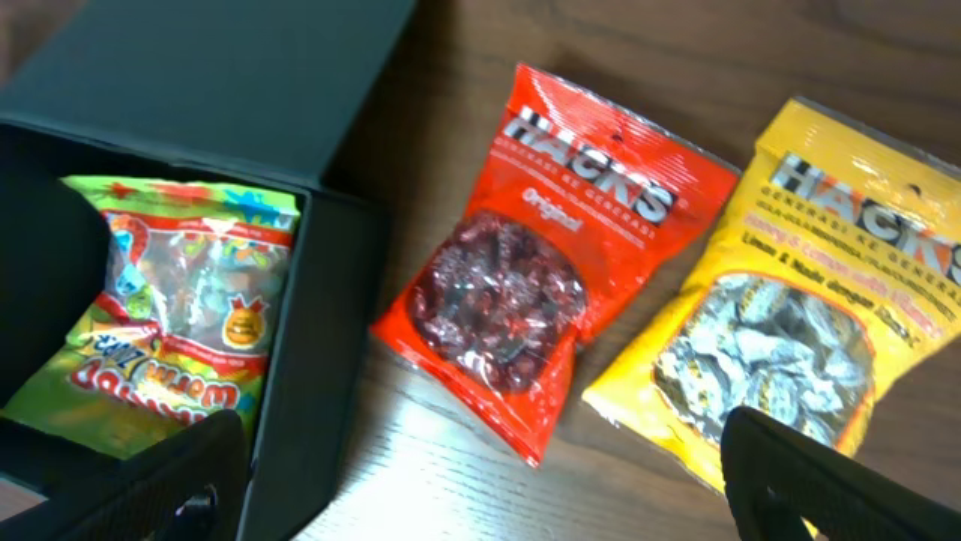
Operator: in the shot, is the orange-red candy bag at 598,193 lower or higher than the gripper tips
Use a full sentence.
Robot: In the shot, the orange-red candy bag at 598,193 appears higher than the gripper tips.
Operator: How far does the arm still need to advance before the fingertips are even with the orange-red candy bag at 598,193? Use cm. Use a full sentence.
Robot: The forward distance from the fingertips along the approach axis to the orange-red candy bag at 598,193 is 15.0 cm.
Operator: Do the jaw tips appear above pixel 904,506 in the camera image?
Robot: Yes.
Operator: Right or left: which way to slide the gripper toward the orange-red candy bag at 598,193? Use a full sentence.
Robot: With the gripper as reference, the orange-red candy bag at 598,193 sits to the right.
